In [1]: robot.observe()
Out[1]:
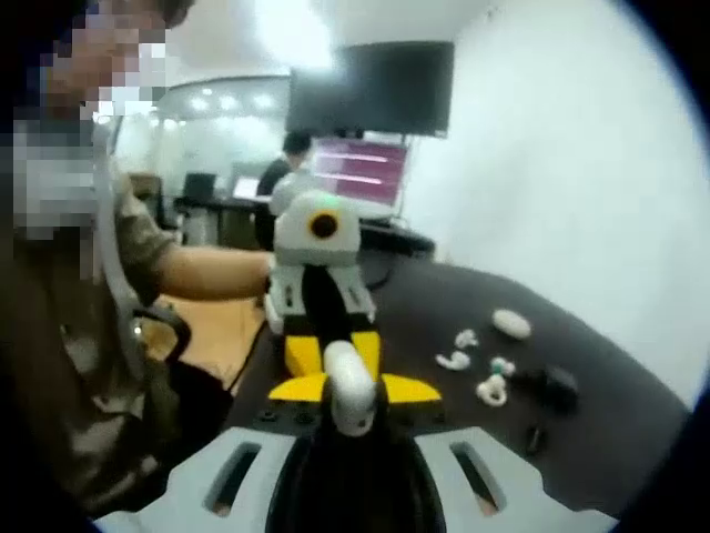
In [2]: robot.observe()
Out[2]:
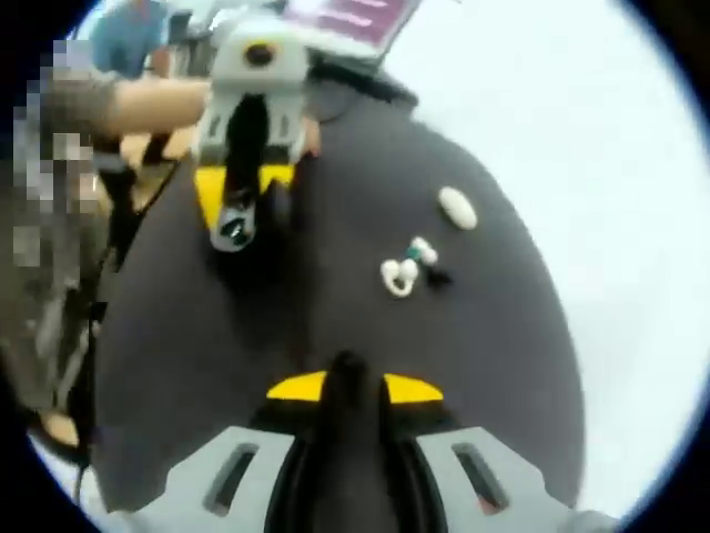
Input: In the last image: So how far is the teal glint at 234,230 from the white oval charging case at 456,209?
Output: Roughly 25.1cm.
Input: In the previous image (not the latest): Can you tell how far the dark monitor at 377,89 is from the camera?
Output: Roughly 59.5cm.
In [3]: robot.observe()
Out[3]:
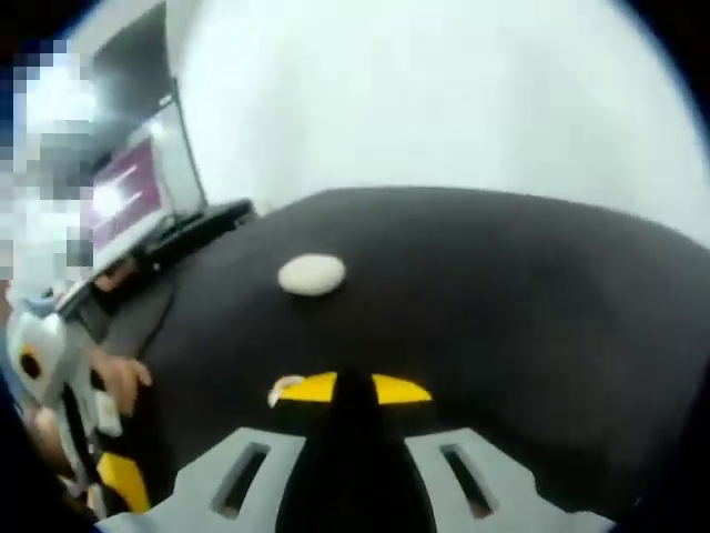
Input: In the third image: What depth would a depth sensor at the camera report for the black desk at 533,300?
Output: Roughly 13.3cm.
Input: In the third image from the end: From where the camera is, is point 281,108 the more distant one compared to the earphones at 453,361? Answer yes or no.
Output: Yes.
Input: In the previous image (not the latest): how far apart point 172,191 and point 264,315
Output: Roughly 12.6cm.
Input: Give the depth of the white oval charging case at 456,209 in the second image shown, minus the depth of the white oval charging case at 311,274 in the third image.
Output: 7.0cm.
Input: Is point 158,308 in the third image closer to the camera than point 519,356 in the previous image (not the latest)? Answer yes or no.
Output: No.
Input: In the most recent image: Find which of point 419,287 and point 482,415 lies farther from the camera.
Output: Point 419,287.
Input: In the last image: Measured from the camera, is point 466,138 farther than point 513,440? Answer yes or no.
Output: Yes.
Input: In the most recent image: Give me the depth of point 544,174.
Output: Roughly 29.6cm.
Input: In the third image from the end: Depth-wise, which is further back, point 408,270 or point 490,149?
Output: Point 490,149.
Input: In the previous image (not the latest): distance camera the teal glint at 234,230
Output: Roughly 10.8cm.
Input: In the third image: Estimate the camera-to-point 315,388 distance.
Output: Roughly 8.5cm.
